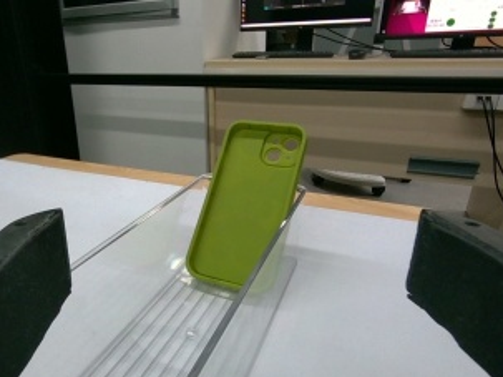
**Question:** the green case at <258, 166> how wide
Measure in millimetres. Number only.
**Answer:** 73

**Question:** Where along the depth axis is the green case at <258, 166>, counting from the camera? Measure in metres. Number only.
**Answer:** 0.324

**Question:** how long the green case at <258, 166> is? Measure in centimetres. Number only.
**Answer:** 15.2

